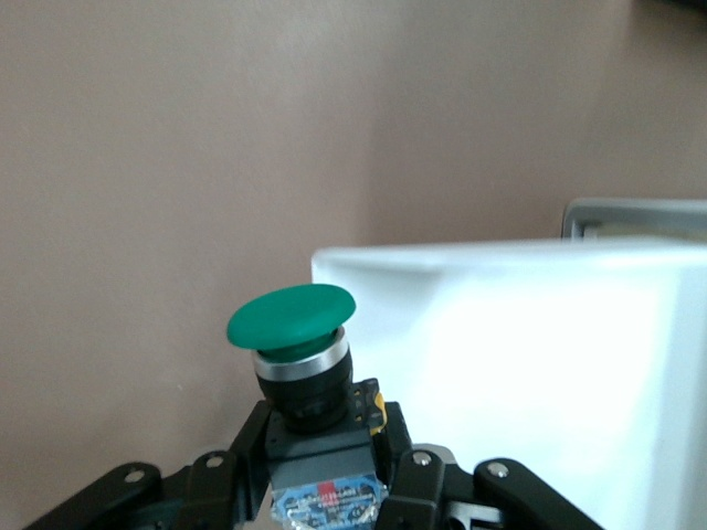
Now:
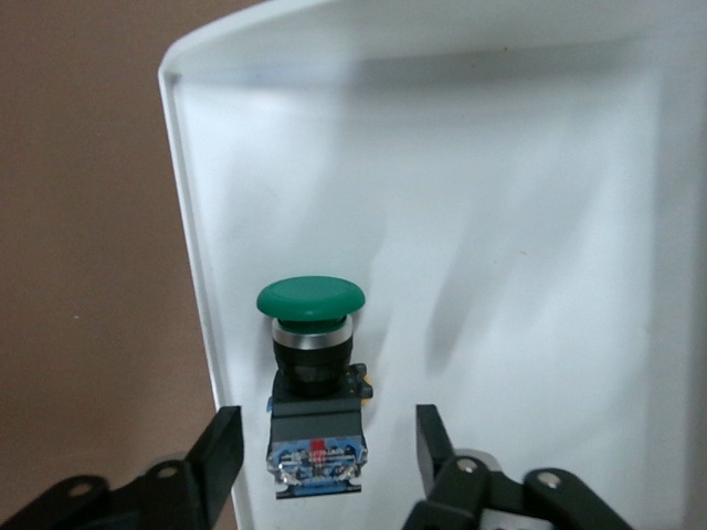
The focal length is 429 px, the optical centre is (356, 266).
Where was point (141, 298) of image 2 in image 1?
[236, 379]
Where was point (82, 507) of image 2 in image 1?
on the gripper
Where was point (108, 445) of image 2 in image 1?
hidden
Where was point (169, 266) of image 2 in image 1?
hidden
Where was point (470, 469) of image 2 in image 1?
on the gripper
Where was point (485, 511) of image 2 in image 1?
on the gripper
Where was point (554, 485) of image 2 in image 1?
on the gripper
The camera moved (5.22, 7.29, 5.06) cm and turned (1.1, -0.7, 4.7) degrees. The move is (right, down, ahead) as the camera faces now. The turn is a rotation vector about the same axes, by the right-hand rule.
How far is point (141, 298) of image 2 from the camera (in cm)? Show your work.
Match in image 1: (236, 379)
Lens distortion: small
Corrected for the turn = (236, 379) rotated by (-1.1, 0.7, -4.7) degrees = (251, 397)
Parallax in x = 251 - 141 = 110 px
Pixels from centre = 251 - 356 = -105 px
Depth = (focal length * move right - pixels from centre * move ahead) / parallax = (429 * 5.22 - (-105) * 5.06) / 110 = (2239.38 - (-531.3)) / 110 = 2770.68 / 110 = 25.2 cm
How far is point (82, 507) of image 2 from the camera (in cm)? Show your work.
Match in image 1: it moves with the camera, so can't triangulate
Depth by eye: about 9.7 cm
